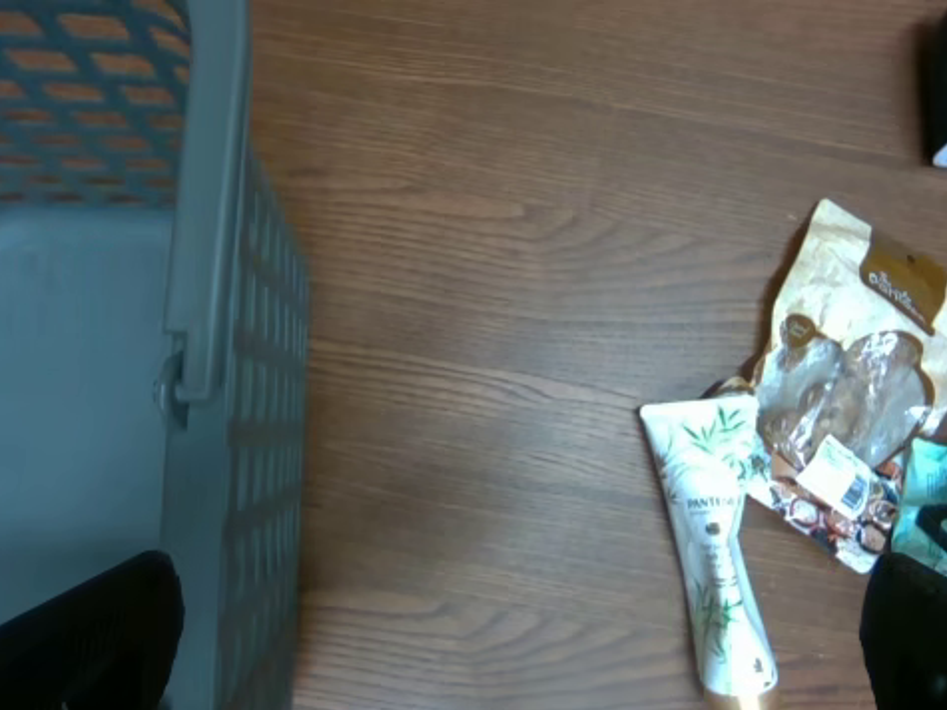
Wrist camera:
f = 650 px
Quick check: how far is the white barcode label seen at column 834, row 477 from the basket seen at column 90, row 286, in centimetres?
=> 51 centimeters
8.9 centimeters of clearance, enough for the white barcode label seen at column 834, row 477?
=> yep
